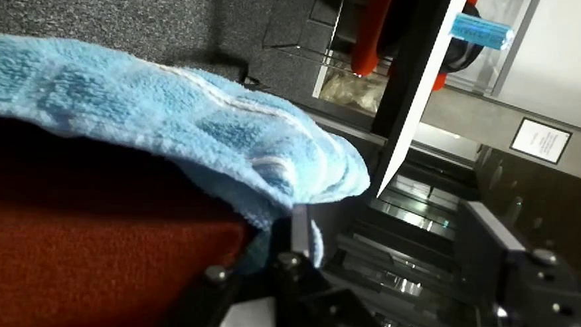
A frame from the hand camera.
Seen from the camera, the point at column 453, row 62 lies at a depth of 2.01 metres.
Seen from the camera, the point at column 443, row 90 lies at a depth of 3.17 metres.
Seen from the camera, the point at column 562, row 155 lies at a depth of 2.97 metres.
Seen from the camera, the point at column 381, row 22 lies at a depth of 1.80 metres.
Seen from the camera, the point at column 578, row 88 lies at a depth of 2.96 metres.
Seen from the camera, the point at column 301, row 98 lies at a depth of 2.76 metres.
